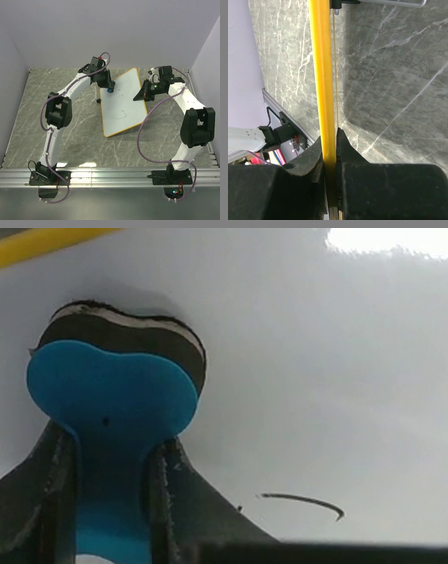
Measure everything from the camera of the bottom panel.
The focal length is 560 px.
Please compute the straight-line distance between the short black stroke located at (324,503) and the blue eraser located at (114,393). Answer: About 8.8 cm.
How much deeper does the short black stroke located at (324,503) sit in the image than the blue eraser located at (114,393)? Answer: About 6.1 cm.
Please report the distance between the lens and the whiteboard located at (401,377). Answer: About 15.9 cm.
